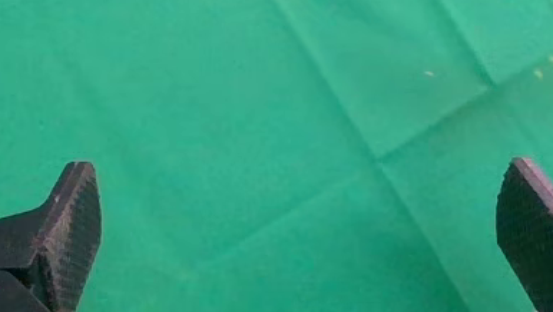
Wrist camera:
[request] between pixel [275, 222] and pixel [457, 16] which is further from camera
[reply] pixel [457, 16]
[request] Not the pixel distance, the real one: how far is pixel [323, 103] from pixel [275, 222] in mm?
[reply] 157
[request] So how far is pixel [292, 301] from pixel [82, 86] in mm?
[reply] 271
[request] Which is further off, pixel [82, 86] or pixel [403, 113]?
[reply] pixel [403, 113]
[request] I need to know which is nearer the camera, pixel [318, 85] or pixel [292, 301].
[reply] pixel [292, 301]
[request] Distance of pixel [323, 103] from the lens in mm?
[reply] 682
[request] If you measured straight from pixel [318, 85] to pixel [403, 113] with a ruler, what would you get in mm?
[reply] 121
